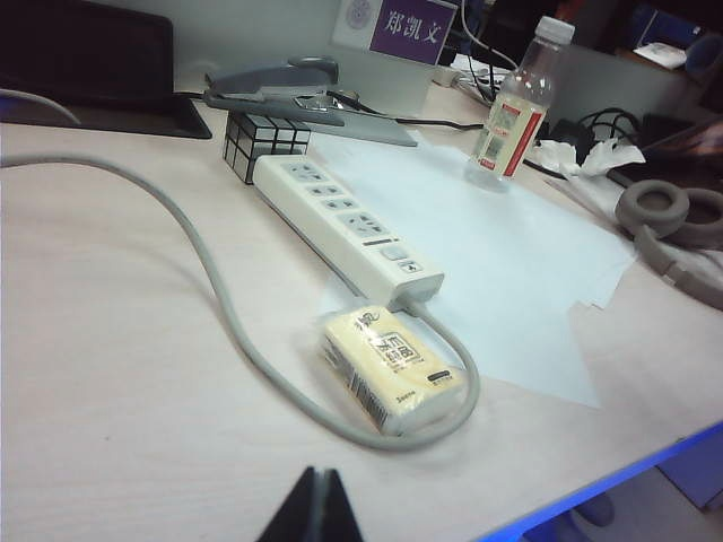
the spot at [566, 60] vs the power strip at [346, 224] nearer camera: The power strip at [346, 224].
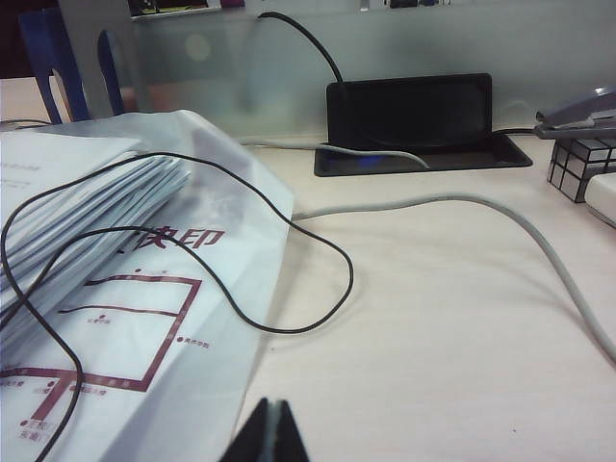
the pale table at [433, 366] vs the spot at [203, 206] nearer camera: The pale table at [433, 366].
